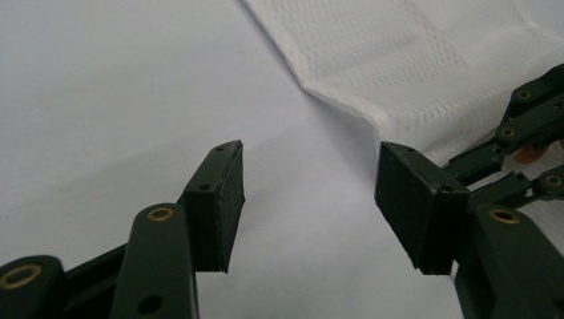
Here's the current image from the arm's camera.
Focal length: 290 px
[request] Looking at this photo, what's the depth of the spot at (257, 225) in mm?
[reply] Roughly 141 millimetres
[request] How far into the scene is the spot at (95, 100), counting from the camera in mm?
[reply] Roughly 142 millimetres
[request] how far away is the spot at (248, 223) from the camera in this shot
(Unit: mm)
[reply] Roughly 140 millimetres
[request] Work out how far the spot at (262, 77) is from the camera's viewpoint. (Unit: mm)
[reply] Roughly 174 millimetres
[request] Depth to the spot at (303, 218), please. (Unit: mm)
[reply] Roughly 149 millimetres
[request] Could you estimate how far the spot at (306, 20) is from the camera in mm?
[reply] Roughly 198 millimetres
